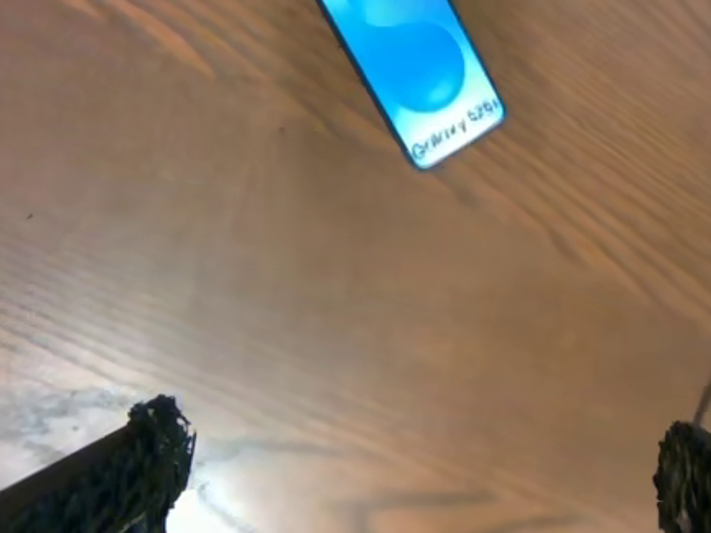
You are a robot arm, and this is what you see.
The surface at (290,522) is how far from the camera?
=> Somewhere near 349 millimeters.
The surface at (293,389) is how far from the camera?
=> Somewhere near 341 millimeters.
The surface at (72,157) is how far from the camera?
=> Somewhere near 304 millimeters.
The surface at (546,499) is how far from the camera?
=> Somewhere near 390 millimeters.
